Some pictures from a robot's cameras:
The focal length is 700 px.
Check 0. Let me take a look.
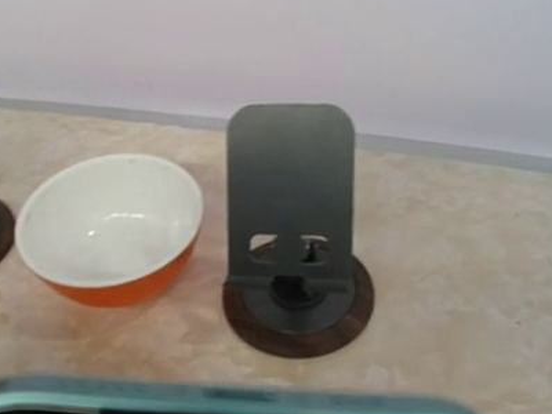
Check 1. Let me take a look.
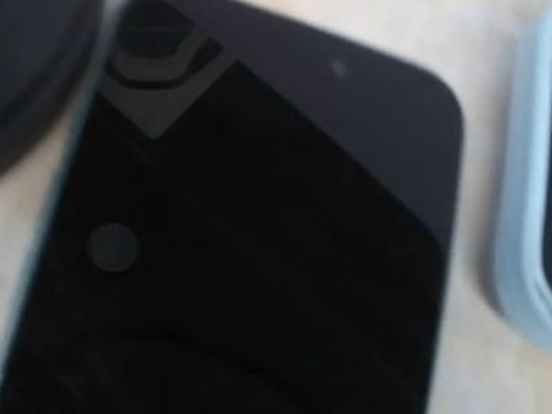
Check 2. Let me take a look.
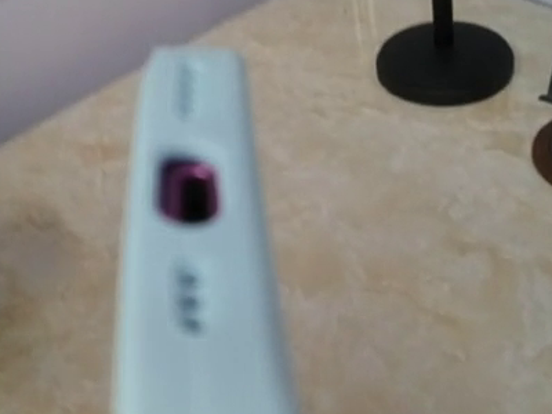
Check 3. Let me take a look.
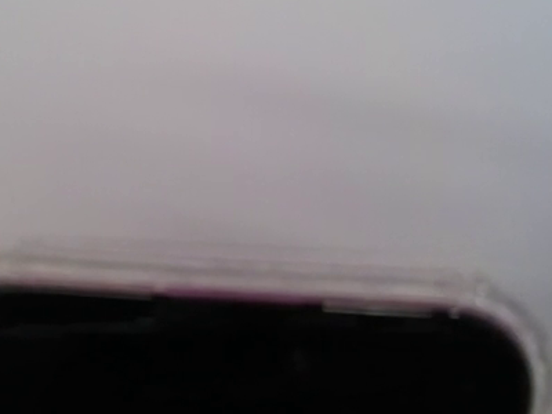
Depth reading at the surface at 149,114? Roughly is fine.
26 cm
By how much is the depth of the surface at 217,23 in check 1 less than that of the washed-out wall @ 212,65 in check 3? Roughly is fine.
11 cm
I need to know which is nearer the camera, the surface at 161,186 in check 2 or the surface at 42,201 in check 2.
the surface at 161,186 in check 2
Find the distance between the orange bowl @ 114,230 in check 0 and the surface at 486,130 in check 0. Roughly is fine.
30 cm
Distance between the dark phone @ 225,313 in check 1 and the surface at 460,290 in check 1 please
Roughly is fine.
5 cm
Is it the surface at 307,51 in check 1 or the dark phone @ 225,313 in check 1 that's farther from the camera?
the surface at 307,51 in check 1
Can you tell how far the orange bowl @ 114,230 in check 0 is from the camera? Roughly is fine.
46 cm
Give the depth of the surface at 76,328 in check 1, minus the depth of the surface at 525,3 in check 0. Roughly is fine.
-37 cm
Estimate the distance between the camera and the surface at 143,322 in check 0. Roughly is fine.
43 cm
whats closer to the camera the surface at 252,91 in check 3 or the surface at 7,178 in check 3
the surface at 252,91 in check 3
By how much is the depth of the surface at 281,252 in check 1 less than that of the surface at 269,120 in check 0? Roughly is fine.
25 cm
